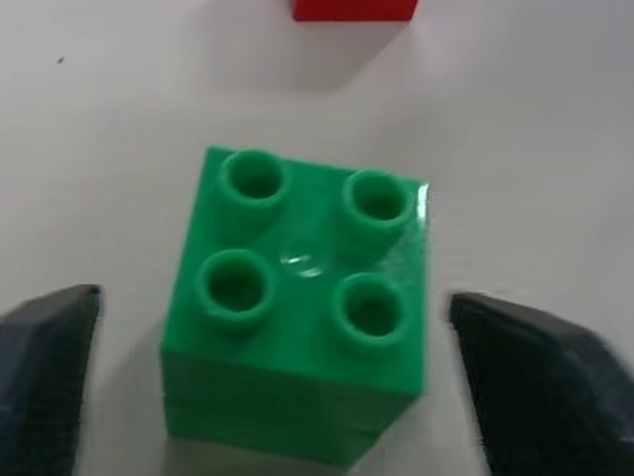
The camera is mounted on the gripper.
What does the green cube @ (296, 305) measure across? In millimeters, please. ~33 mm
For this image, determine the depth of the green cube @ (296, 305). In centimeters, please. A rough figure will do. ~8 cm
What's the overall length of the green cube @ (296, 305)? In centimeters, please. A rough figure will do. ~5 cm
